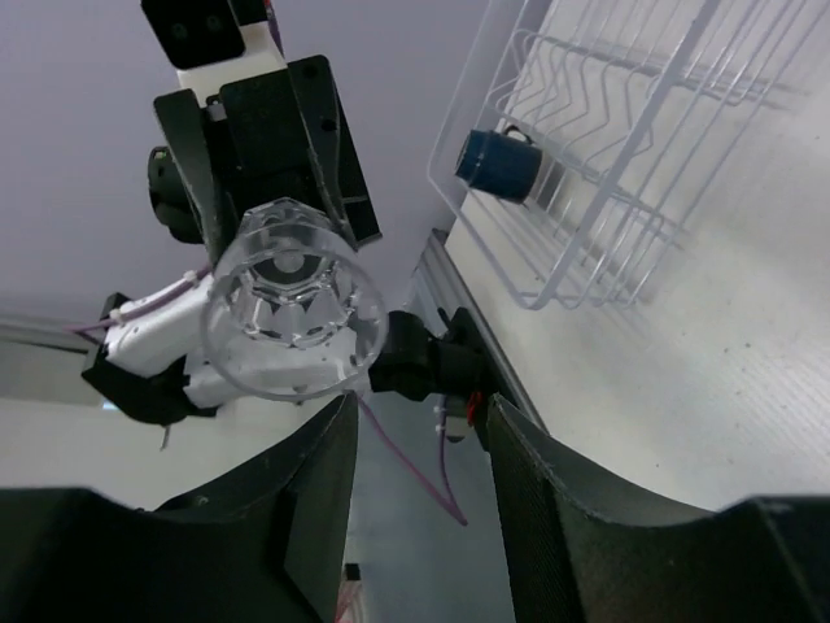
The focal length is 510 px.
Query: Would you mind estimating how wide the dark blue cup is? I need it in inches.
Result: Roughly 3.3 inches
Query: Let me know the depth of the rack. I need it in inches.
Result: Roughly 11.4 inches
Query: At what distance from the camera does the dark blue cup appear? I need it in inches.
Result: Roughly 21.0 inches
